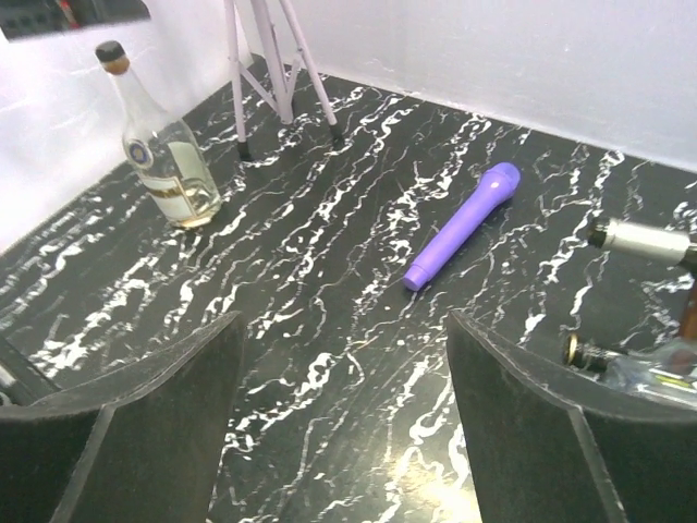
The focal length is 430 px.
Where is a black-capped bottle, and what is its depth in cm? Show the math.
Pixel: (160, 146)
Edge pixels: (98, 47), (208, 221)
Span in the image = sqrt((208 - 98)**2 + (221 - 47)**2) = 206 px
Real span ~ 25.5 cm
Distance from the camera = focal length * real span / span in the image = 430 * 25.5 / 206 = 53.2 cm
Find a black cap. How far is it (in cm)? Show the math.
Pixel: (596, 231)
Edge pixels: (593, 245), (600, 218)
Span in the image = sqrt((600 - 593)**2 + (245 - 218)**2) = 28 px
Real span ~ 2.4 cm
Distance from the camera = focal length * real span / span in the image = 430 * 2.4 / 28 = 36.9 cm
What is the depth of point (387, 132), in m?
0.728
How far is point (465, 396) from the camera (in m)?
0.126
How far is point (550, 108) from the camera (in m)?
0.669
